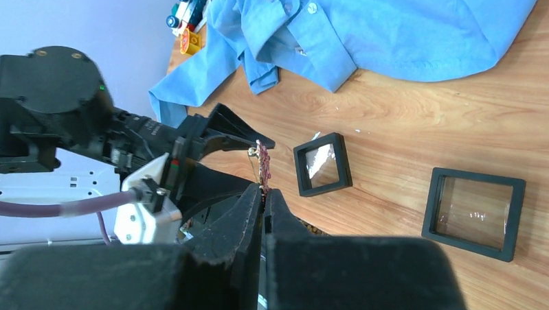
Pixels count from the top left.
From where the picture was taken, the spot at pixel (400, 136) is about 32.8 centimeters away.
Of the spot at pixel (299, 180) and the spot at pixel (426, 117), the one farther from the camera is the spot at pixel (299, 180).
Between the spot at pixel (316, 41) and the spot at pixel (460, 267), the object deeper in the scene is the spot at pixel (316, 41).
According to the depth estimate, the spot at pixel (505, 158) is 25.9 centimeters from the camera.
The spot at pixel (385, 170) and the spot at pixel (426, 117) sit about 7.1 centimeters from each other.
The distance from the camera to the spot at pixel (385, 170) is 33.5 centimeters.
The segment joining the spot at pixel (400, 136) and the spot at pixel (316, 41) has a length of 15.3 centimeters.
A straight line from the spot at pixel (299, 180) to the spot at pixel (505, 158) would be 22.3 centimeters long.
